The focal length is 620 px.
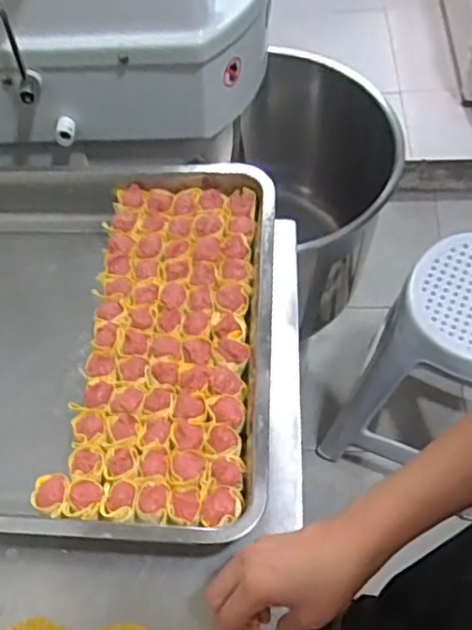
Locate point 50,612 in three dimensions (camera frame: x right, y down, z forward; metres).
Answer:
(-0.149, 0.238, 0.443)

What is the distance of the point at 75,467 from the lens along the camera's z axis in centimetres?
48.3

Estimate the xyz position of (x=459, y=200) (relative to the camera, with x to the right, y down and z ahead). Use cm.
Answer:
(58.1, -27.5, 178.3)

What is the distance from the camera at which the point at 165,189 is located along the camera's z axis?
66.7 centimetres

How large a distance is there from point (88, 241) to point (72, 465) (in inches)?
10.91

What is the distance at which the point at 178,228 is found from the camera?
64.6 cm

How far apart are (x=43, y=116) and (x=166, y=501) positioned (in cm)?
54.9

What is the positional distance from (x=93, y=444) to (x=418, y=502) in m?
0.266

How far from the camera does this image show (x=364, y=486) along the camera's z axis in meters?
1.297

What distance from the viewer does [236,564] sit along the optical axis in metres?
0.404

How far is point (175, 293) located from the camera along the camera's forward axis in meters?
0.596

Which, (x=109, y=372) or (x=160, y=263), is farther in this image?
(x=160, y=263)

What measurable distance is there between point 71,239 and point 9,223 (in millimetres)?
76

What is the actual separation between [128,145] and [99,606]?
1.998 ft

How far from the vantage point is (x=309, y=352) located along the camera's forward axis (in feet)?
4.876

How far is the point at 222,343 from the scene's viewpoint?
55.5 centimetres

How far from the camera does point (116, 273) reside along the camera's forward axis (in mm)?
612

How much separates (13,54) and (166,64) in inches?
6.81

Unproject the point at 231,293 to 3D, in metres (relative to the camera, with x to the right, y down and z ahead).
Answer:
(-0.008, -0.013, 0.591)
